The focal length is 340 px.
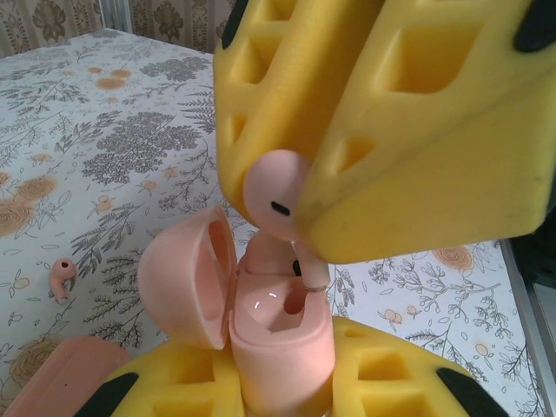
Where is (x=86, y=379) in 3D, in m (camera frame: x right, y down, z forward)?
(-0.104, 0.091, 0.180)

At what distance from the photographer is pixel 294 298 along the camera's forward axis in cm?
7.4

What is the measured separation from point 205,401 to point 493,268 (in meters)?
0.338

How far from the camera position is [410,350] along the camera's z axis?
0.224 ft

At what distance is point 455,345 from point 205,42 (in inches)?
27.38

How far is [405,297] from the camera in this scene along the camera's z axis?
0.907 feet

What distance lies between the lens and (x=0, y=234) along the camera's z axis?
0.265 m

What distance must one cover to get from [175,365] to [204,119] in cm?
41.8

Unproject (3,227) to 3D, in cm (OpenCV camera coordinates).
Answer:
(-22.5, 1.5, 27.1)

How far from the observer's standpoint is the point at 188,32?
696mm

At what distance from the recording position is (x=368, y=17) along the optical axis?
6.8 centimetres

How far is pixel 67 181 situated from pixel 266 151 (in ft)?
1.079

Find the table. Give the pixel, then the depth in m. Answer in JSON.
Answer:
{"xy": [130, 130], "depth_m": 0.403}

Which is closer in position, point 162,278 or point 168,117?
point 162,278

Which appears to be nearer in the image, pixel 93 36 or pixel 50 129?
pixel 50 129

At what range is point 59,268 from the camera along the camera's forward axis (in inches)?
9.06

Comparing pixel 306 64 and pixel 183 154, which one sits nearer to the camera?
pixel 306 64

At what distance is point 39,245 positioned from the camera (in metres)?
0.263
